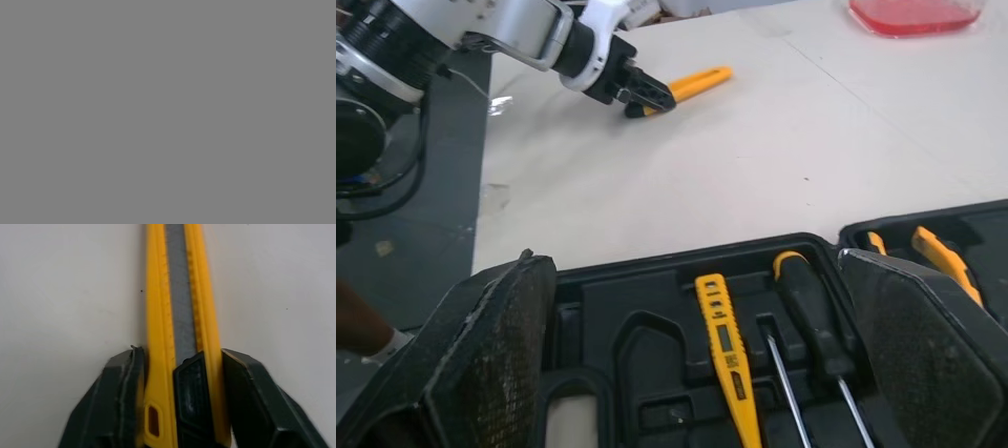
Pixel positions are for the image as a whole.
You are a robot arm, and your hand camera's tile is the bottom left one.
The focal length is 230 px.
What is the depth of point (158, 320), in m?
0.102
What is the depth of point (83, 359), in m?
0.100
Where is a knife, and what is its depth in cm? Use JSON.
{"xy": [184, 324], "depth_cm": 10.2}
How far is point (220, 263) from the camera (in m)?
0.109
